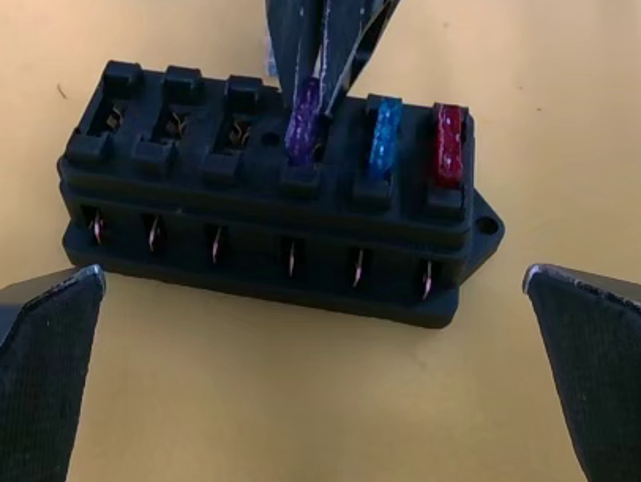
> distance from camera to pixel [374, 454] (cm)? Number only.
12.9
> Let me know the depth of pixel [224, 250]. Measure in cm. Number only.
14.1
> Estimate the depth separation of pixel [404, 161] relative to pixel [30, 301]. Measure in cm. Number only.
6.1
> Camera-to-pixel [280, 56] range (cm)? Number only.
13.0
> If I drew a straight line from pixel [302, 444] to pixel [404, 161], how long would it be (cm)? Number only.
6.3
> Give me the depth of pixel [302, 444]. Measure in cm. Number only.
12.9
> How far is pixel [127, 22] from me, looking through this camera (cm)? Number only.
20.3
